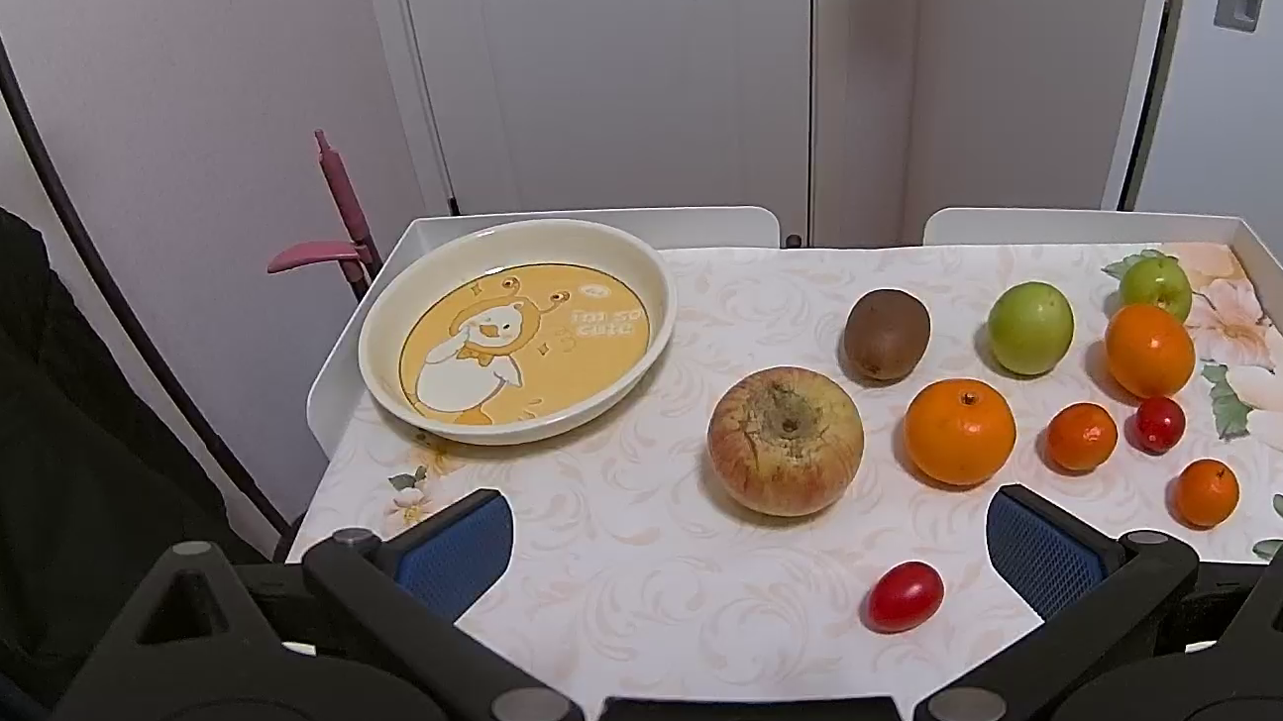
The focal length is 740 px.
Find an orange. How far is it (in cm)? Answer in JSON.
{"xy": [960, 434], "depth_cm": 35.0}
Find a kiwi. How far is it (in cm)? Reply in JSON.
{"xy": [889, 322], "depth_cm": 42.2}
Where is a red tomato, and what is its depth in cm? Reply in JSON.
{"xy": [906, 594], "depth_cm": 29.8}
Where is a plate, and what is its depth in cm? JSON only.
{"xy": [514, 331], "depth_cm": 46.1}
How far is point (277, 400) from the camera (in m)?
0.949
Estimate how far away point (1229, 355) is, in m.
0.437
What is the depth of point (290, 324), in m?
0.989
